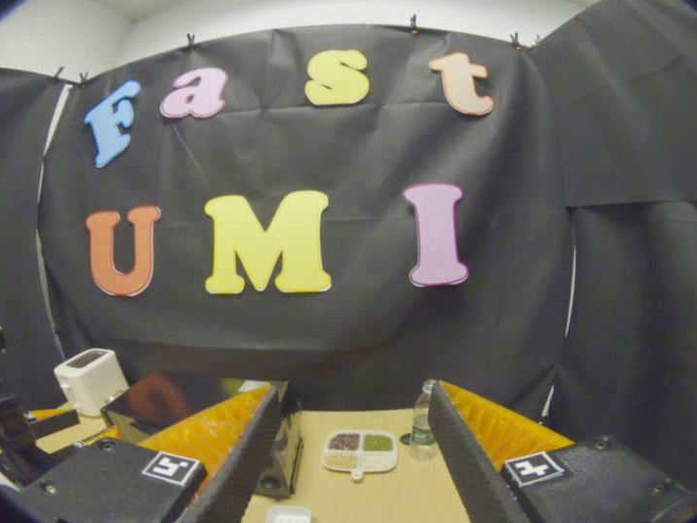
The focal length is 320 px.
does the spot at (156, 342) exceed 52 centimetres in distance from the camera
Yes.
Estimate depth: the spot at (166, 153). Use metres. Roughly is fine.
0.78 metres.
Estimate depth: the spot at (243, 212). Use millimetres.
804 millimetres.
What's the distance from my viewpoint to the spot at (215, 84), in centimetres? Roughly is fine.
78 centimetres.
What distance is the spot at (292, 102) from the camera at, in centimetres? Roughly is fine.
79 centimetres.
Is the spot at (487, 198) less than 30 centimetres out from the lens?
No.
